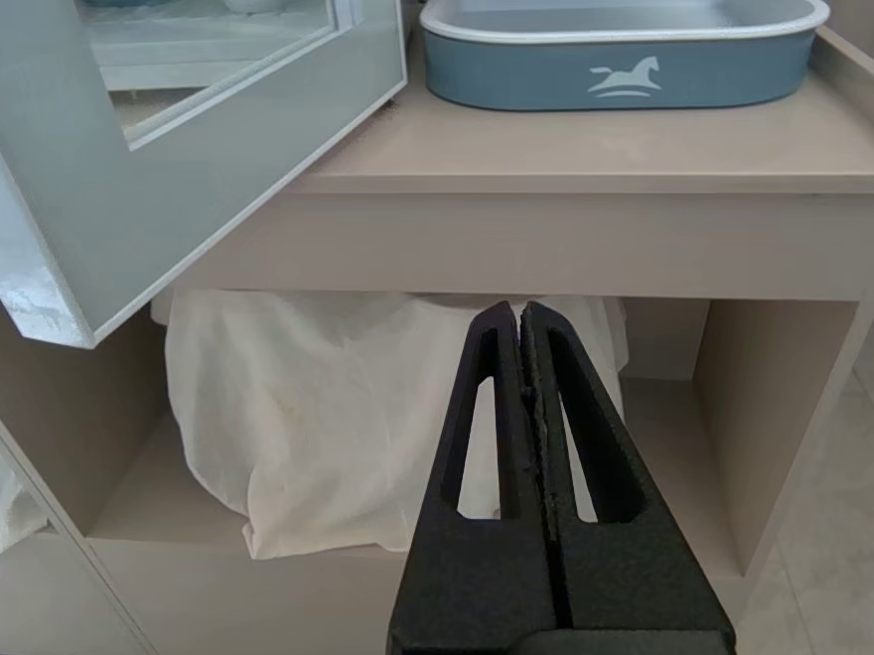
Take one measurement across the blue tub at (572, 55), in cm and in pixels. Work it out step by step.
Actual size ~ 30.9 cm
Edges: (426, 55), (808, 55)
Size in pixels = 808 - 426 = 382 px
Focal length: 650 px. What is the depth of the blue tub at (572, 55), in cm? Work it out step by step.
Distance = focal length * actual size / size in pixels = 650 * 30.9 / 382 = 52.6 cm
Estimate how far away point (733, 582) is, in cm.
75.4
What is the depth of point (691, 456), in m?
0.877
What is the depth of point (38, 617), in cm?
97.4
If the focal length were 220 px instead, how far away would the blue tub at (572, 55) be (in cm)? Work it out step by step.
Distance = focal length * actual size / size in pixels = 220 * 30.9 / 382 = 17.8 cm
